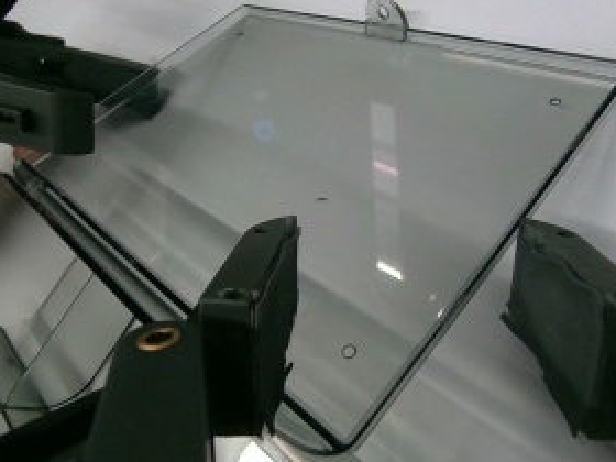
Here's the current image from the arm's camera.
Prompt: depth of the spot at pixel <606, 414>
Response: 6.5 cm, roughly.

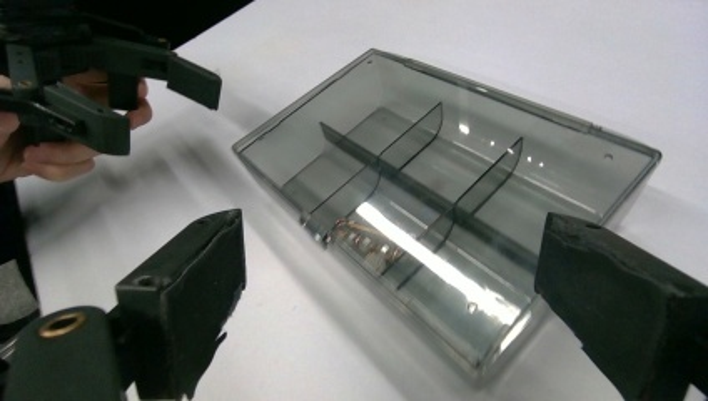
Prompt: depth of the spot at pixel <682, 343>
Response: 6.0 cm, roughly.

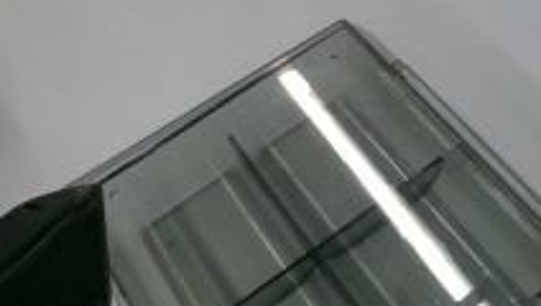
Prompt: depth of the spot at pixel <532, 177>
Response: 22.2 cm, roughly.

